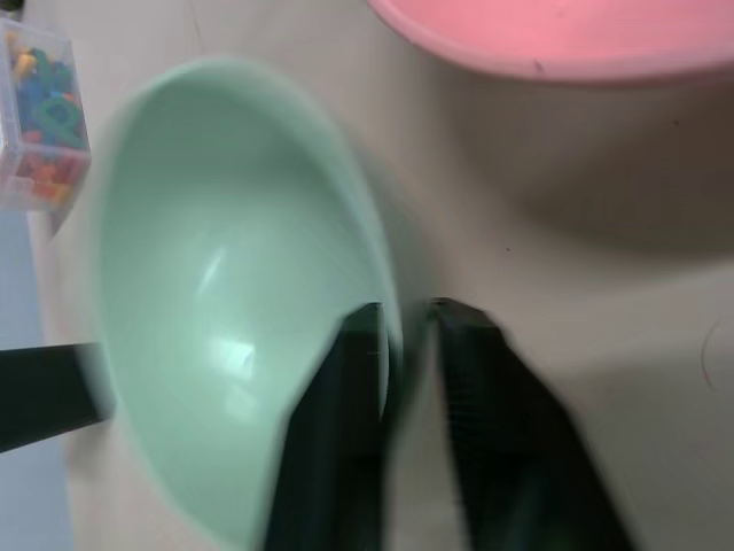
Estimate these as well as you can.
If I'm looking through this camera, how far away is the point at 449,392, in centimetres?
8 centimetres.

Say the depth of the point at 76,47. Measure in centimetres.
43 centimetres.

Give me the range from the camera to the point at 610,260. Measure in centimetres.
11 centimetres.

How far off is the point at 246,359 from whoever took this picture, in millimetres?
172 millimetres.

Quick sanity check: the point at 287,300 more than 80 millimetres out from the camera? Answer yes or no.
Yes.

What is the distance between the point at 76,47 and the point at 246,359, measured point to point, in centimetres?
43 centimetres.

